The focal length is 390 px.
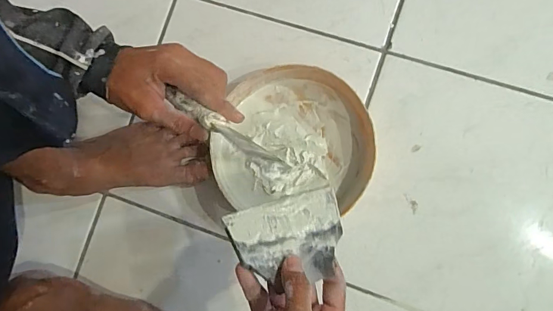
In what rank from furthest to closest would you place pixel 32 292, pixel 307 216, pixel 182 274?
pixel 182 274 → pixel 32 292 → pixel 307 216

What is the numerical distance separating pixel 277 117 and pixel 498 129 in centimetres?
27.8

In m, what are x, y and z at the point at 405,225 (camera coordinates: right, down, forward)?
(0.162, 0.088, 0.492)

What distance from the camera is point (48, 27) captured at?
36.2 cm

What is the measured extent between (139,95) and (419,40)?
0.352 metres

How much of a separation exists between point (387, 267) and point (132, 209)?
0.348m

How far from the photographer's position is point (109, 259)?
540mm

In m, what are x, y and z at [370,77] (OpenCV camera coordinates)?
(0.122, -0.101, 0.508)

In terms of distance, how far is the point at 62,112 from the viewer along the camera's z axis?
296mm

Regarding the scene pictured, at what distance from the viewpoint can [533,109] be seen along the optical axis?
483 millimetres

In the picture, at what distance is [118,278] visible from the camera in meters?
0.534

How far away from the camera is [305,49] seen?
52.2 cm

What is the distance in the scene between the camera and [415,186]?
493mm

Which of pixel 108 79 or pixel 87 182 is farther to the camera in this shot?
pixel 87 182

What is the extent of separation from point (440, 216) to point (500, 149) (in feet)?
0.370

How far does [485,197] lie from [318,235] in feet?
0.855

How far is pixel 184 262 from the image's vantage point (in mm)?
525

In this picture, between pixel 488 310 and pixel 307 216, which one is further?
pixel 488 310

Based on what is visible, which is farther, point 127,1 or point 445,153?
point 127,1

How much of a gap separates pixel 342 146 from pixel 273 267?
221 millimetres

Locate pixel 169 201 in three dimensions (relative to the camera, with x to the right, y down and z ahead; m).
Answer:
(-0.146, 0.062, 0.534)

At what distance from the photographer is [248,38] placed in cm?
53.7

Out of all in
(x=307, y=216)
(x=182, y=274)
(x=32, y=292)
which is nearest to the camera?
(x=307, y=216)
